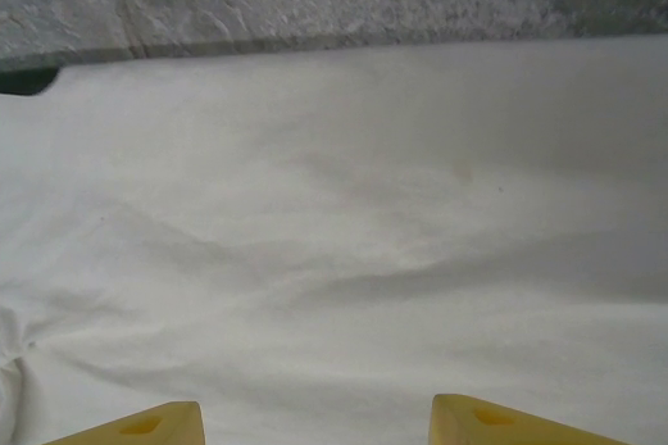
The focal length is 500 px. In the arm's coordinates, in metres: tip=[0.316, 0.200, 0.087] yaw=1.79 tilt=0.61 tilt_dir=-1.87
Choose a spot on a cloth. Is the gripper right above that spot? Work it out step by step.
Cloth: at (307, 244)
Spot straight below the gripper: (435, 313)
Error right in the image ≈ -0.045 m
Error up in the image ≈ 0.018 m
Image right, in the arm's axes = (cos(yaw), sin(yaw)) = (cos(1.79), sin(1.79)) = (-0.217, 0.976)
Image up, in the arm's axes = (-sin(yaw), cos(yaw)) = (-0.976, -0.217)
Move = error right × image right + error up × image up = -0.045 × (-0.217, 0.976) + 0.018 × (-0.976, -0.217) = (-0.008, -0.048) m
Goal = tip + move = (0.316, 0.200) + (-0.008, -0.048) = (0.308, 0.152) m
Distance to move = √((-0.008)² + (-0.048)²) = 0.049 m
Lined up (within 0.02 m)? 0.049 ≥ 0.02, so no
